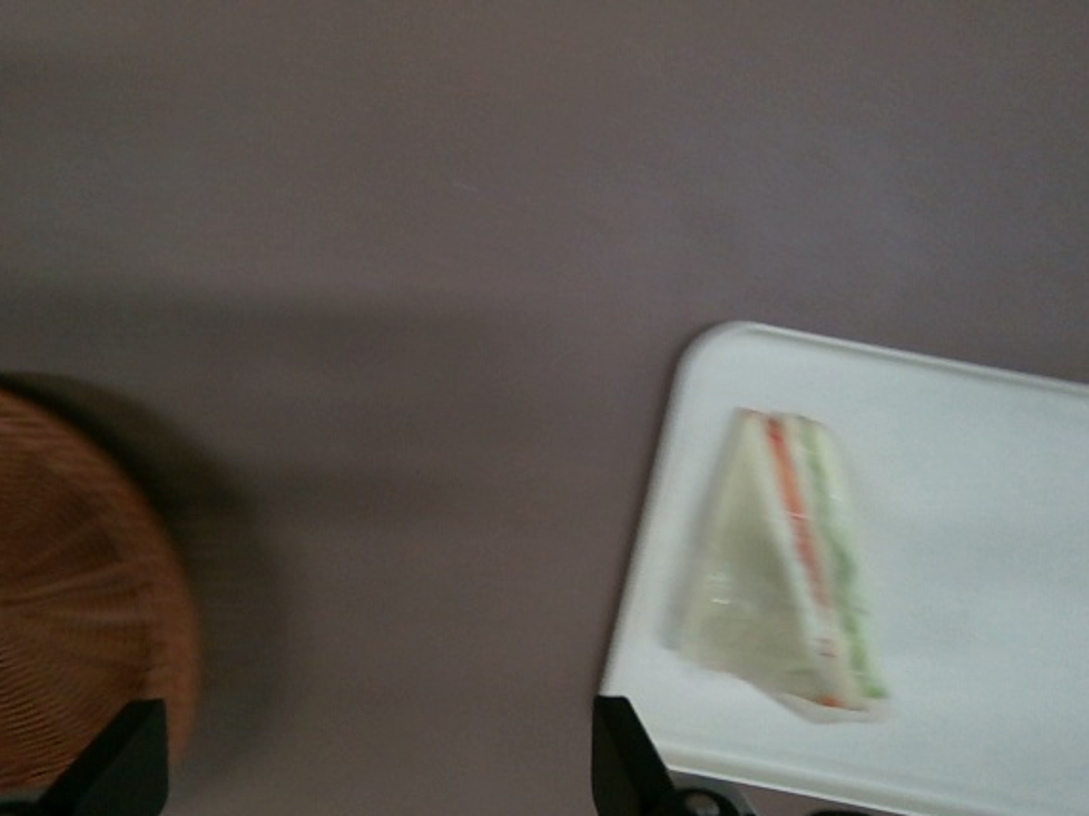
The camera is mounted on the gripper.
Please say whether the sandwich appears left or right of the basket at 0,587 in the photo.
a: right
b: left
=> a
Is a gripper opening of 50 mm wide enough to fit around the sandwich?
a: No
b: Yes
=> a
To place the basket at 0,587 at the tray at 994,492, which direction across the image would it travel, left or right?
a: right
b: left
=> a
